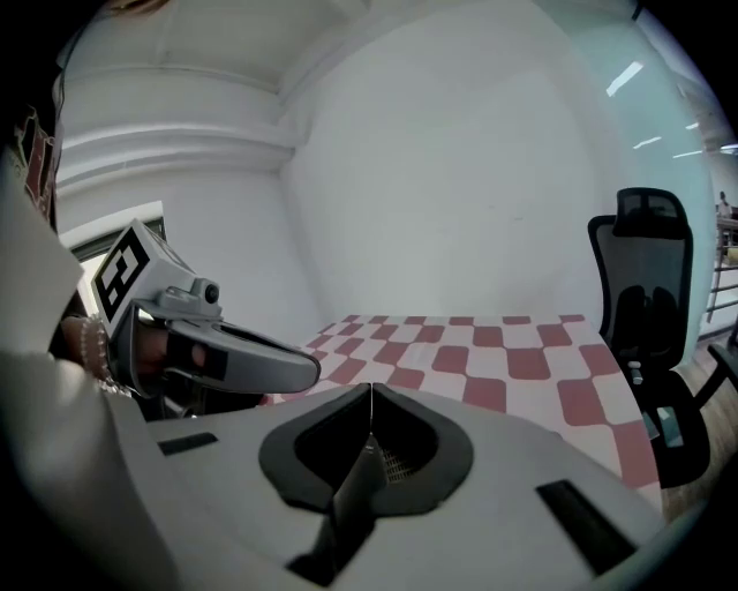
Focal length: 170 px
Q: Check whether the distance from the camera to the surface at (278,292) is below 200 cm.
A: yes
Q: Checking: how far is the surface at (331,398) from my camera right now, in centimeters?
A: 8.2 cm
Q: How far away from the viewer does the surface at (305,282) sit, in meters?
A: 1.629 m
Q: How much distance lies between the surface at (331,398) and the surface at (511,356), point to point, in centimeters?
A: 33.7 cm
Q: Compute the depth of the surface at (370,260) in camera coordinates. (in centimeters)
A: 119.9 cm
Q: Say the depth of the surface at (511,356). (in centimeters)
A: 26.1 cm
